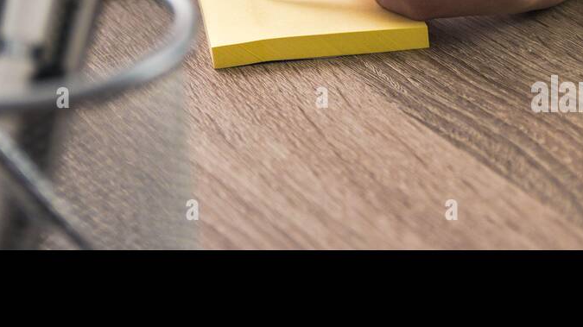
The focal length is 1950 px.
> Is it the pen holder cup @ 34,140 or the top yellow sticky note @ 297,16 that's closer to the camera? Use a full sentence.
Weighing the pen holder cup @ 34,140 against the top yellow sticky note @ 297,16 for camera distance, the nearer is the pen holder cup.
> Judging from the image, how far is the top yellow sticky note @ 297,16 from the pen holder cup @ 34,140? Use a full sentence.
The vector from the top yellow sticky note @ 297,16 to the pen holder cup @ 34,140 has a length of 18.6 cm.
